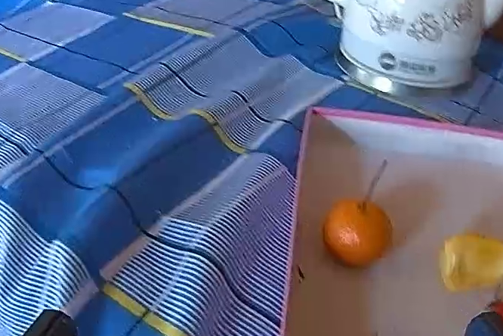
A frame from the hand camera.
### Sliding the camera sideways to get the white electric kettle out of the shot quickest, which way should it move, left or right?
left

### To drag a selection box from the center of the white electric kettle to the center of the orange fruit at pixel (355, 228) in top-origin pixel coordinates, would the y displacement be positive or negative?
positive

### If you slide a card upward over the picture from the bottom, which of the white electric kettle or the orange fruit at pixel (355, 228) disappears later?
the white electric kettle

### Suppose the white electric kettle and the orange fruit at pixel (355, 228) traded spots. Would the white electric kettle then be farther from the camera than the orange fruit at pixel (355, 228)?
no

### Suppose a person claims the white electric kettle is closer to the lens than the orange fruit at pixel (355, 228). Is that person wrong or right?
wrong

